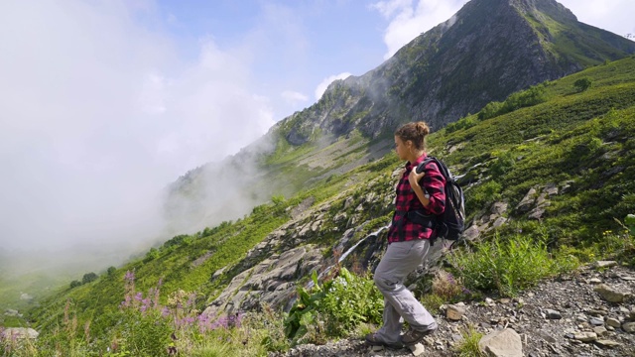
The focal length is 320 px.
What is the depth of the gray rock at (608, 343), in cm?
391.0
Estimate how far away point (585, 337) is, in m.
4.102
